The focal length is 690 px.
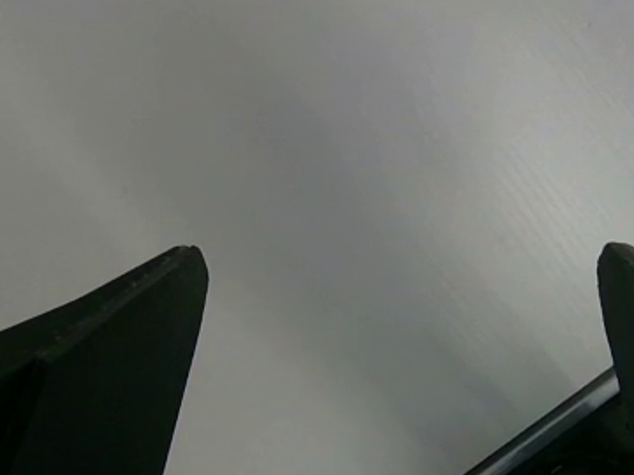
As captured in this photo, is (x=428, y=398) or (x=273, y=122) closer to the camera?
(x=273, y=122)

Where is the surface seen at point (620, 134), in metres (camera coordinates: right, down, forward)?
(0.167, -0.056, 0.360)

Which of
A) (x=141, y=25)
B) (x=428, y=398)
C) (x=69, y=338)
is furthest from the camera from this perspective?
(x=428, y=398)

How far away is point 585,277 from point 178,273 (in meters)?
0.30

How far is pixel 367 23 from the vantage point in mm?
367

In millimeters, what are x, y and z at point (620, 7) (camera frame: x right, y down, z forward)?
(162, -123, 344)

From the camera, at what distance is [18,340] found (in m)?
0.10

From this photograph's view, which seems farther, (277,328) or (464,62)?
(277,328)

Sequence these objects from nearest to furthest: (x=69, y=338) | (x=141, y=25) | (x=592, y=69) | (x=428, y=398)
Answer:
(x=69, y=338), (x=592, y=69), (x=141, y=25), (x=428, y=398)

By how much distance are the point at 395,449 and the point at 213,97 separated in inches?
9.24

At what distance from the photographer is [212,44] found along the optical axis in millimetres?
382

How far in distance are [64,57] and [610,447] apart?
1.271 ft

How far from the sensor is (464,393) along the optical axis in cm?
41.0

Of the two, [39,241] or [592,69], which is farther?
[39,241]

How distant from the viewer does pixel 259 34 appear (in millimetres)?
377

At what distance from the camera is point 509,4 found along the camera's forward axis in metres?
0.35

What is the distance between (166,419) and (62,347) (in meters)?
0.04

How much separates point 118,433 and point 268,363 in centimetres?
31.3

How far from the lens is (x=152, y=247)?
0.42 metres

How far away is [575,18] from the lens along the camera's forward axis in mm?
349

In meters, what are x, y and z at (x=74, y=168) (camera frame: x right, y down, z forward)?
(-0.139, -0.041, 0.412)

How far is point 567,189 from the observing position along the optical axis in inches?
14.63

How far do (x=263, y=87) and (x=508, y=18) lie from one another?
0.14 meters
